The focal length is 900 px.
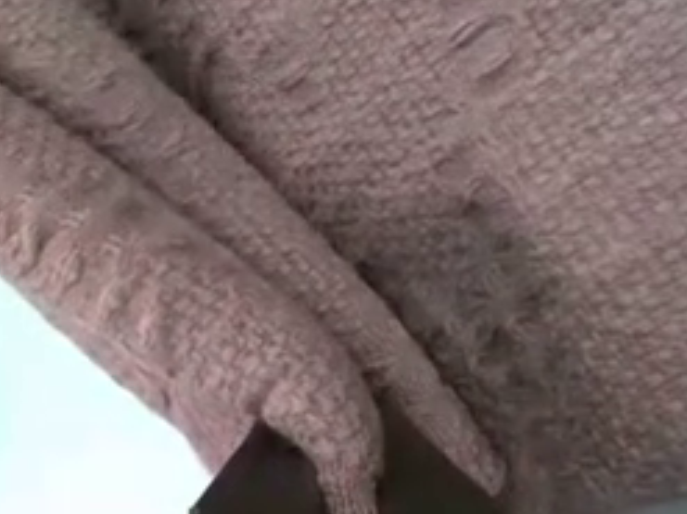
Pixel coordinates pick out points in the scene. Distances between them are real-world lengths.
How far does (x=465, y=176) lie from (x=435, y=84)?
0.043 feet

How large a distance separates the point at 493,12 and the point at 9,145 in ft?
0.21

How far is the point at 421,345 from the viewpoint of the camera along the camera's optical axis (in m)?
0.12

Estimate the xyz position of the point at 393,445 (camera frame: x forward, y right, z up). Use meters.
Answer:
(0.091, 0.005, -0.019)

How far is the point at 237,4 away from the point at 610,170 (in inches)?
2.40

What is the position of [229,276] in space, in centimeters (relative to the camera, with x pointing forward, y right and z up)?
(10.8, -1.4, -0.2)

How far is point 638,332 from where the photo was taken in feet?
0.35

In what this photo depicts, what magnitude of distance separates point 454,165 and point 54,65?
0.06 meters

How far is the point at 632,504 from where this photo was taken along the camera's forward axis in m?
0.11

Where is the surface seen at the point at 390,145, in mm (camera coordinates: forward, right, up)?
(125, 6, 15)

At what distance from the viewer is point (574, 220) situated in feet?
0.36

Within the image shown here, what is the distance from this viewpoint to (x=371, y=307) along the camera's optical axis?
11.5 cm

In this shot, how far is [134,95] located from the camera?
124mm

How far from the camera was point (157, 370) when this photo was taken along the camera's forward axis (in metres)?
0.11

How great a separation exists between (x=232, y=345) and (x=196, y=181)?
2.8cm

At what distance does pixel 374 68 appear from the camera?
0.13 meters

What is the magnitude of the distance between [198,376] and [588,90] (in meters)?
0.06

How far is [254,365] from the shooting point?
101 mm
